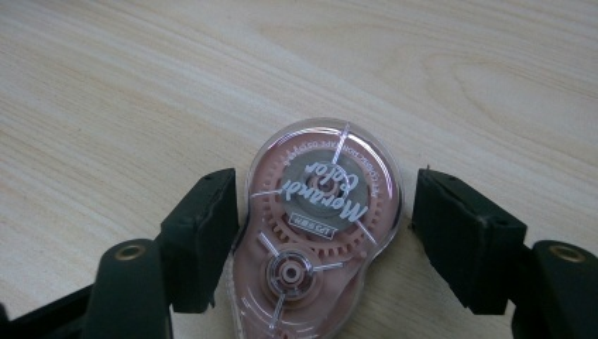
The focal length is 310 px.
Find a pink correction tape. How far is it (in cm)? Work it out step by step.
Position in the image: (325, 198)
Edge pixels: (249, 219), (381, 249)
Size in the image = sqrt((381 - 249)**2 + (249 - 219)**2) = 135 px
True size ~ 3.8 cm
Distance from the camera = focal length * true size / size in the image = 310 * 3.8 / 135 = 8.7 cm
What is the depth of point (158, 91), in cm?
13.0
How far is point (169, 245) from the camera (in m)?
0.063
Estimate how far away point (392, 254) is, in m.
0.104
